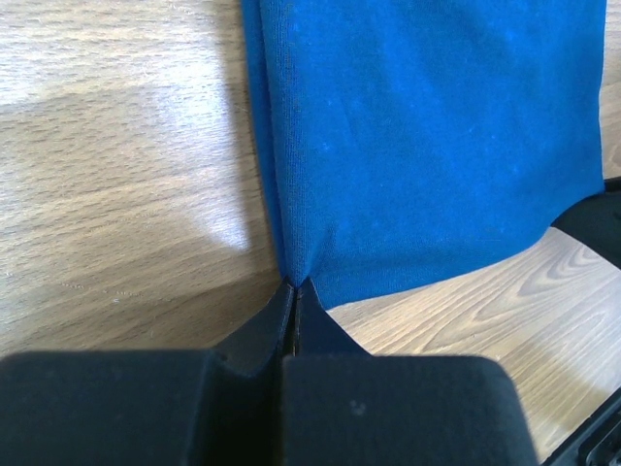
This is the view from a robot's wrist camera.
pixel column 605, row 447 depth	15.6 in
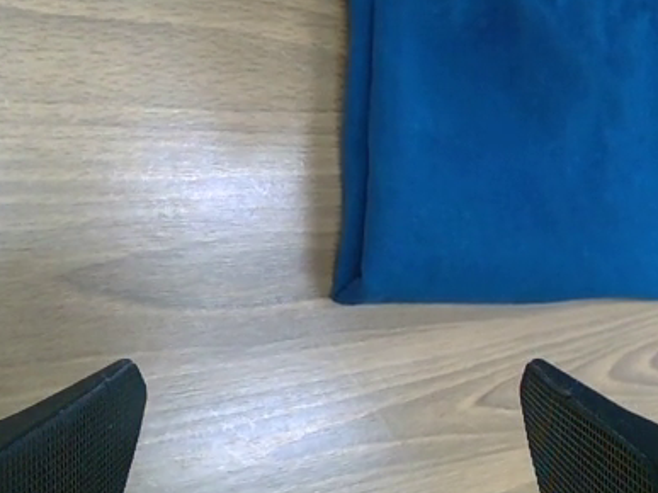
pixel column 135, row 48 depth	8.5 in
